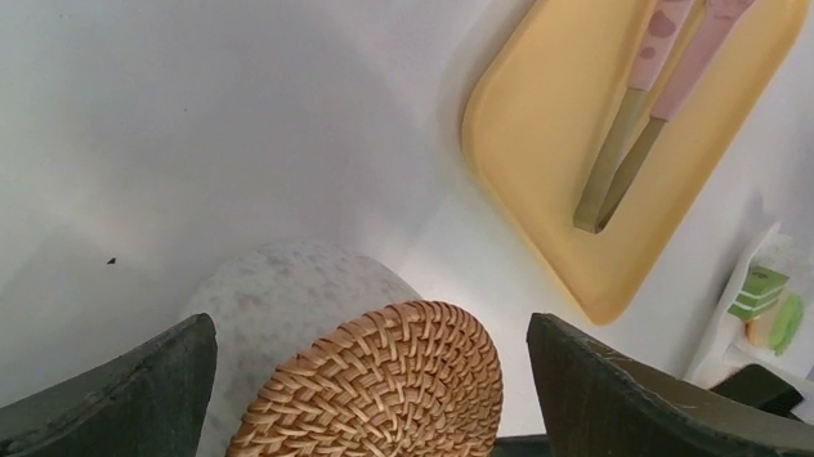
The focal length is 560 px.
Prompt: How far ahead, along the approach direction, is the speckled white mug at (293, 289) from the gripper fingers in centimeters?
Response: 1.5 cm

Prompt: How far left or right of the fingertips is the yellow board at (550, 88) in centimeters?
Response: 9.2 cm to the right

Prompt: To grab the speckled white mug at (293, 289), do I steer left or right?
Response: left

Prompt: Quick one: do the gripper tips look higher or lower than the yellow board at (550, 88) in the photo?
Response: lower

